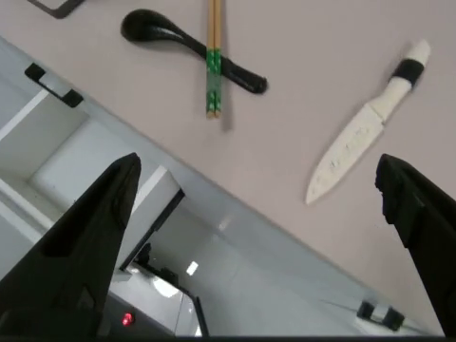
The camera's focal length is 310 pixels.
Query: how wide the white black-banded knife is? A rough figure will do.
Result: 3 cm
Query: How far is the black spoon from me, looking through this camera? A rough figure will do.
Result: 31 cm
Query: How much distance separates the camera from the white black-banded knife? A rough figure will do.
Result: 28 cm
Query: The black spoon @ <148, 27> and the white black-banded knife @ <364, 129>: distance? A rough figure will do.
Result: 23 cm
